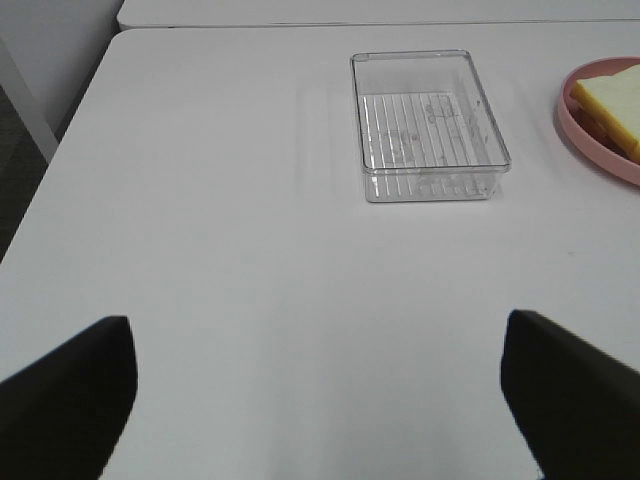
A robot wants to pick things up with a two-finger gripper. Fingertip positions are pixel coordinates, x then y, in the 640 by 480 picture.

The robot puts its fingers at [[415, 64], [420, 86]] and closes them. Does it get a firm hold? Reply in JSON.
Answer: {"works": true}

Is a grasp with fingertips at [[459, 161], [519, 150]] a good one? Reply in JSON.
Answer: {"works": false, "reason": "off_balance"}

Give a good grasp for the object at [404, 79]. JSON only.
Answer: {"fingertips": [[459, 135], [505, 133]]}

